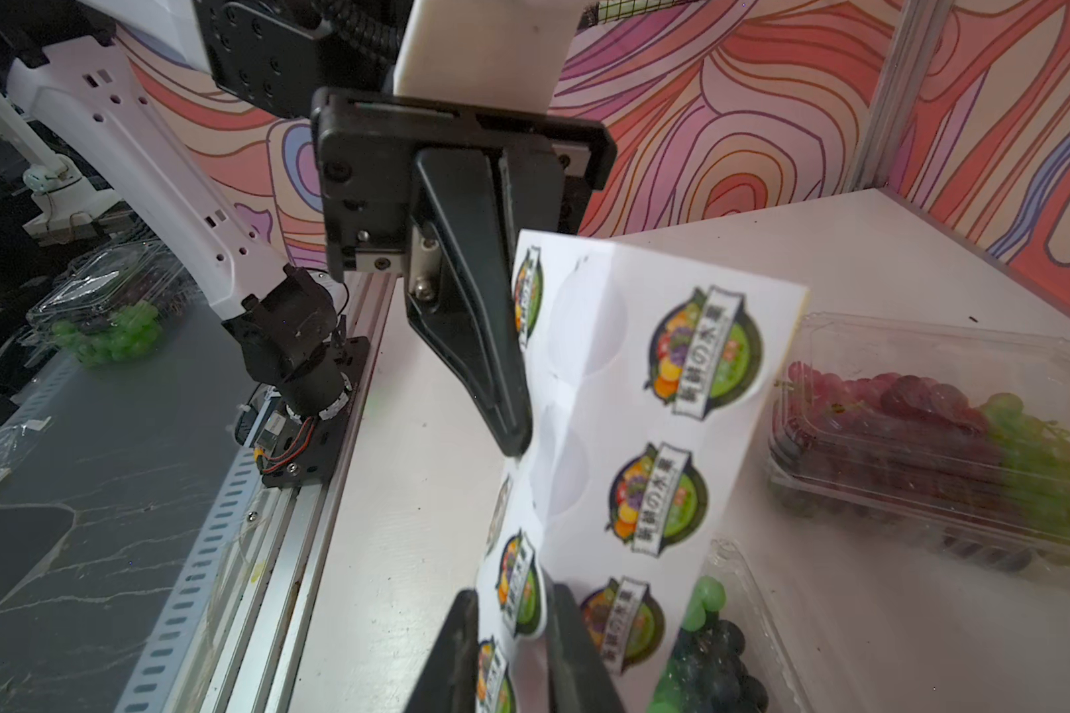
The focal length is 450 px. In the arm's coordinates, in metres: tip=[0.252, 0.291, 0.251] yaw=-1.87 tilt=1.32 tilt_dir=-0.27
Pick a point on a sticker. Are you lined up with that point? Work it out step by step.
Sticker: pixel (707, 342)
Spot straight below the gripper: (519, 610)
Gap right in the picture ≈ 0.038 m
Gap up in the picture ≈ 0.022 m
Picture right, in the arm's axes = (cos(yaw), sin(yaw)) = (cos(-1.87), sin(-1.87)) = (-0.295, -0.956)
Picture up, in the arm's axes = (-sin(yaw), cos(yaw)) = (0.956, -0.295)
Move = gap right * picture right + gap up * picture up = 0.038 * (-0.295, -0.956) + 0.022 * (0.956, -0.295) = (0.010, -0.043) m
Goal = tip + move = (0.252, 0.291) + (0.010, -0.043) = (0.262, 0.248) m
Distance to move = sqrt(0.010^2 + (-0.043)^2) = 0.044 m
Lined up (within 0.02 m)? 0.044 >= 0.02, so no
